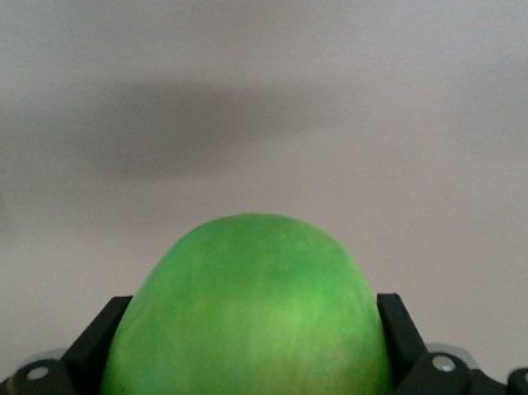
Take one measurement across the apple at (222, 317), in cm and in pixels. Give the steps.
True size ≈ 7.1 cm
Opposite edges: (123, 317), (378, 317)
Apparent size = 378 − 123 = 255 px
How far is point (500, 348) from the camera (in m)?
0.47
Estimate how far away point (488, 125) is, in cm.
34.2
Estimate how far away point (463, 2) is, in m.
0.30
